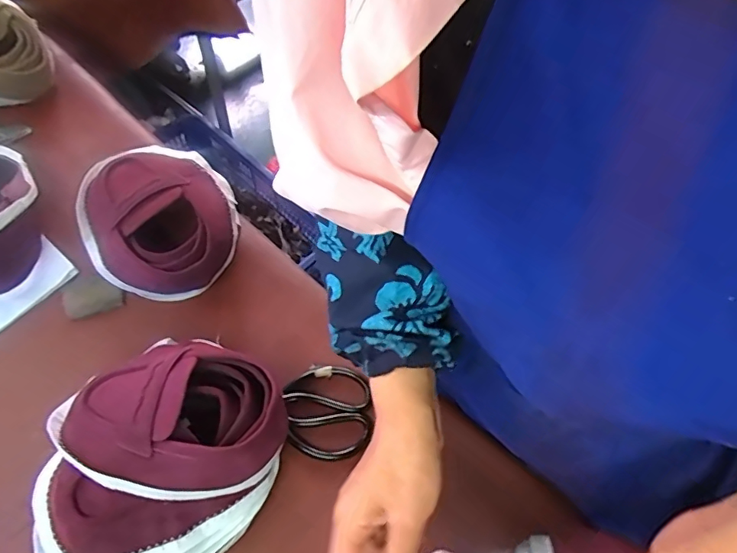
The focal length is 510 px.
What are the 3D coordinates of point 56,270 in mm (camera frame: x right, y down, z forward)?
(-398, -8, 639)

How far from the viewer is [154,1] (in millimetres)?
1157

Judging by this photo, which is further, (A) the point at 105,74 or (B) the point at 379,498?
(A) the point at 105,74

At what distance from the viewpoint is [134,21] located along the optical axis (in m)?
1.114

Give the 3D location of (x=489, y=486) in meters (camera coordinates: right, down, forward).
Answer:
(0.108, 0.190, 0.461)

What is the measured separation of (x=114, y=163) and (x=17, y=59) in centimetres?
30.2

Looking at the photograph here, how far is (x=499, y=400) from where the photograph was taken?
1.333 ft

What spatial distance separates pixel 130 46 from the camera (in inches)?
43.76

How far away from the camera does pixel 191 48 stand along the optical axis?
7.451ft

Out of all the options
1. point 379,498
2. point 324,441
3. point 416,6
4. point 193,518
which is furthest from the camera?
point 324,441

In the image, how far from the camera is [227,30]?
1306 mm

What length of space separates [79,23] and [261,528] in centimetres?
99.3

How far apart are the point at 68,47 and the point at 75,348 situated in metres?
0.636

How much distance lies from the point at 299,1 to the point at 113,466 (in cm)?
41.8

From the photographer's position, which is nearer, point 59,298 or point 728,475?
point 728,475

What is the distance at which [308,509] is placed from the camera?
1.669ft

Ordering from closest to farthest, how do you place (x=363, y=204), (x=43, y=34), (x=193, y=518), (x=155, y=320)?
(x=363, y=204) → (x=193, y=518) → (x=155, y=320) → (x=43, y=34)

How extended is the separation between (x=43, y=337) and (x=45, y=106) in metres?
0.461

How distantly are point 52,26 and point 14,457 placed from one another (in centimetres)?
75.0

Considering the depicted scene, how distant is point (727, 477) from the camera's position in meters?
0.390

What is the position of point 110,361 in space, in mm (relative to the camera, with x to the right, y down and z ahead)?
(-304, 101, 588)

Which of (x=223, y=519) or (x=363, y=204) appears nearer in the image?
(x=363, y=204)

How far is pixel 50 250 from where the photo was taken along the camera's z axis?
0.648 meters
